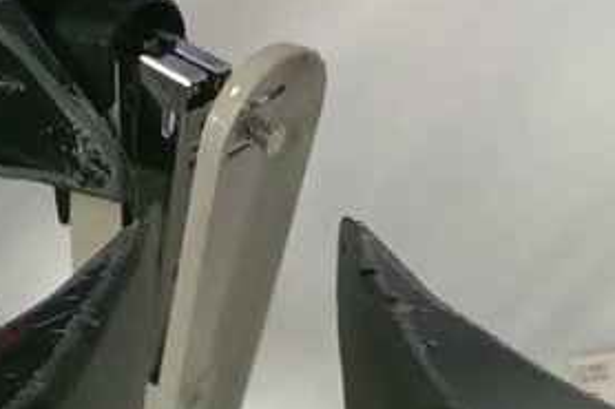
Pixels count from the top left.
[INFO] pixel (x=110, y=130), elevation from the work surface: 271 mm
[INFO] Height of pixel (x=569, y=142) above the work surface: 0 mm
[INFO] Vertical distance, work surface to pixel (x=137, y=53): 278 mm
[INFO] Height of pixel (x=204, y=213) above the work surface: 270 mm
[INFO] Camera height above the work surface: 426 mm
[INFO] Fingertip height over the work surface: 294 mm
